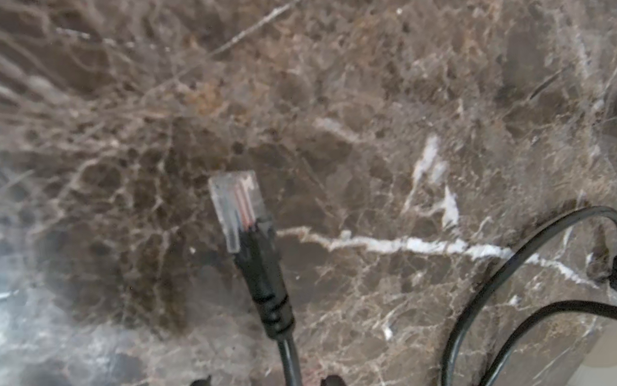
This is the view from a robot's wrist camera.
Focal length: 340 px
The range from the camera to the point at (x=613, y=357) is fourteen inches.
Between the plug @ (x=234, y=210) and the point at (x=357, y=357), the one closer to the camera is the plug @ (x=234, y=210).
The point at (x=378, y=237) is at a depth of five inches.
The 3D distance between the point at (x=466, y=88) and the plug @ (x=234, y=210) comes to four inches.
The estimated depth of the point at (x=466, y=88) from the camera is five inches.
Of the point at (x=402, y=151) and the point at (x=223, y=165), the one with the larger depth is the point at (x=402, y=151).
